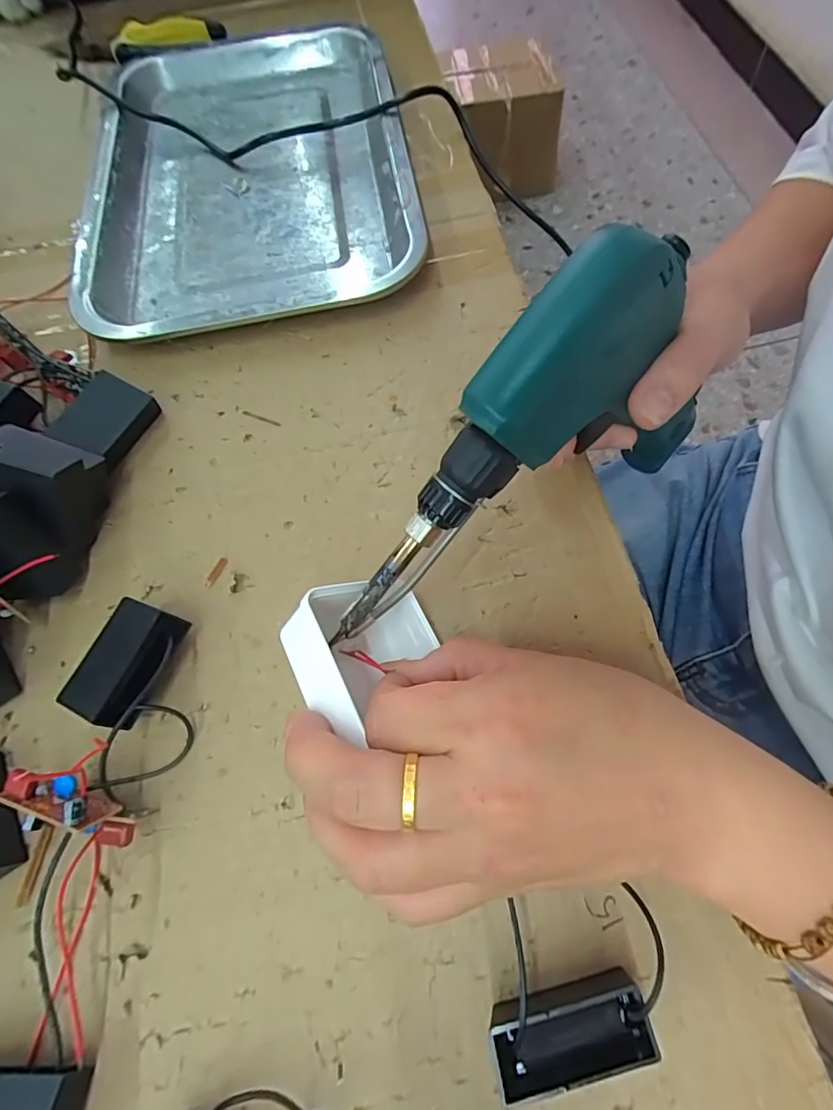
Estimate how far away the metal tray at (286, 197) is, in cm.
33.8
